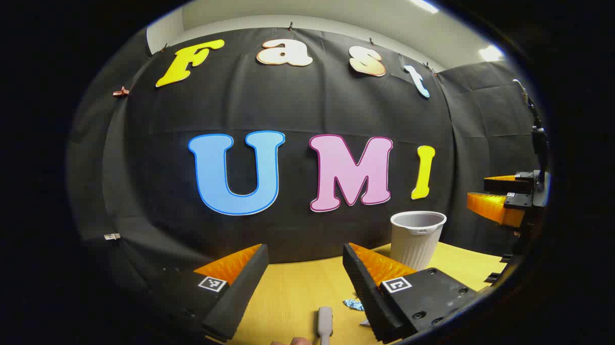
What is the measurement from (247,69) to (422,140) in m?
0.84

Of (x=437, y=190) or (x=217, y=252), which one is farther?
(x=437, y=190)

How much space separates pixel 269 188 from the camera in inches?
19.79

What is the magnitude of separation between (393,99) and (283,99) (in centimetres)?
48.2

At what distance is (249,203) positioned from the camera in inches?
19.50

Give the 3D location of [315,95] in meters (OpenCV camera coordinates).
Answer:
(0.028, -0.306, 0.509)

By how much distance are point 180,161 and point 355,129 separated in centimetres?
64.1

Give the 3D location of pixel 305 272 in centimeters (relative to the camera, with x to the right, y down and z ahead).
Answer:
(-0.9, 47.0, 55.5)

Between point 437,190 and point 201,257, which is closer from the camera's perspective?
point 201,257

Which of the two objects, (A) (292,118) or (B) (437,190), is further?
(B) (437,190)

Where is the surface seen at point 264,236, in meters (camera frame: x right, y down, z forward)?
(-0.157, 0.269, 0.539)

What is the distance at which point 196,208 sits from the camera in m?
0.47

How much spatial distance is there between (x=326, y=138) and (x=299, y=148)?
10.1cm

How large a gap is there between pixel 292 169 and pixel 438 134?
0.81 meters

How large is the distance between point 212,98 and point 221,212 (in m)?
0.45

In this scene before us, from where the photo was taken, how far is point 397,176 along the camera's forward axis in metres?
0.62

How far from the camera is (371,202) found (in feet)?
1.95

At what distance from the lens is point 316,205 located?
1.823 ft

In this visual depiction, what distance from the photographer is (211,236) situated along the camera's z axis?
0.49 metres

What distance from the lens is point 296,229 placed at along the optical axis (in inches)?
21.98

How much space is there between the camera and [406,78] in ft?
1.96
